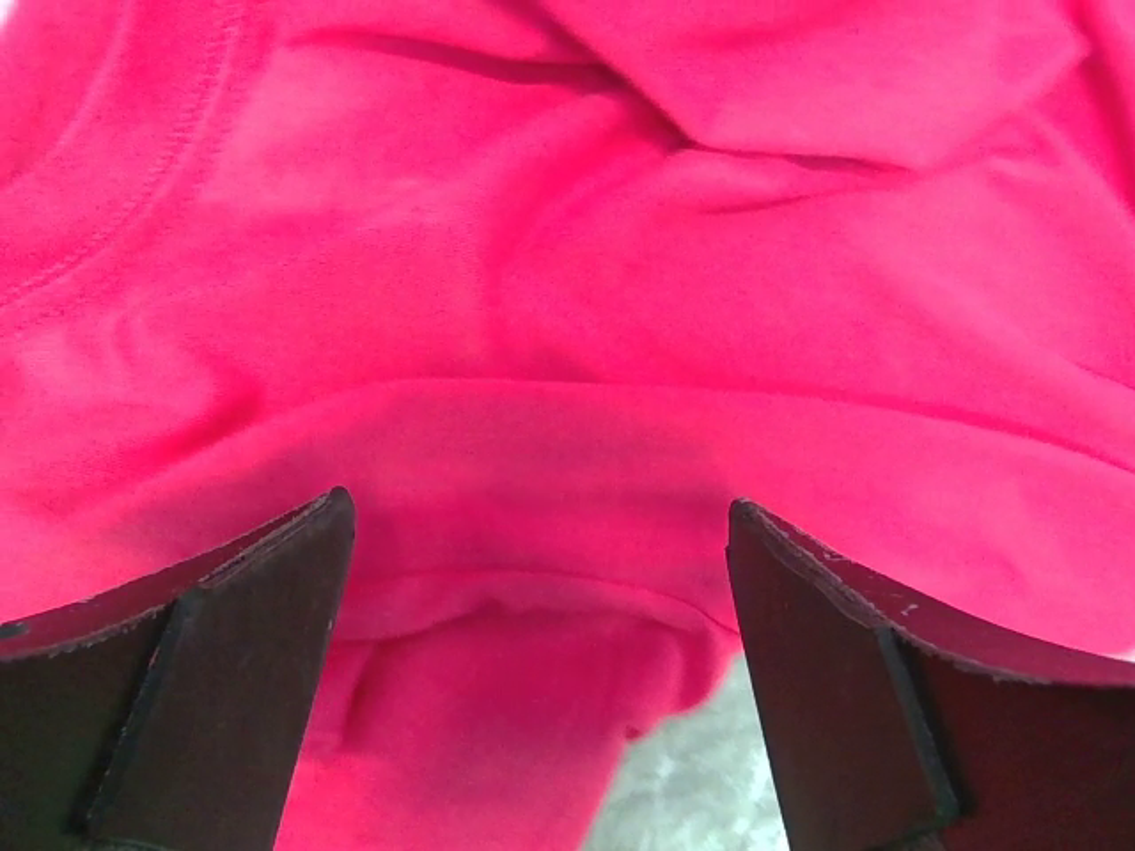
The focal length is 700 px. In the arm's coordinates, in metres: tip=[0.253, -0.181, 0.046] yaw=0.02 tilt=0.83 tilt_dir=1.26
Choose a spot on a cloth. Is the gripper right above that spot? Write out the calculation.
Cloth: at (557, 275)
Where the gripper would land: (508, 490)
Gap right in the picture ≈ 0.013 m
Gap up in the picture ≈ 0.053 m
Picture right, in the arm's axes = (cos(yaw), sin(yaw)) = (cos(0.02), sin(0.02)) = (1.000, 0.020)
Picture up, in the arm's axes = (-sin(yaw), cos(yaw)) = (-0.020, 1.000)
Move = gap right · picture right + gap up · picture up = 0.013 · (1.000, 0.020) + 0.053 · (-0.020, 1.000) = (0.012, 0.053) m
New position = tip + move = (0.253, -0.181) + (0.012, 0.053) = (0.265, -0.128) m
Length of the move = √(0.012² + 0.053²) = 0.054 m
Lined up (within 0.02 m)? 0.054 ≥ 0.02, so no
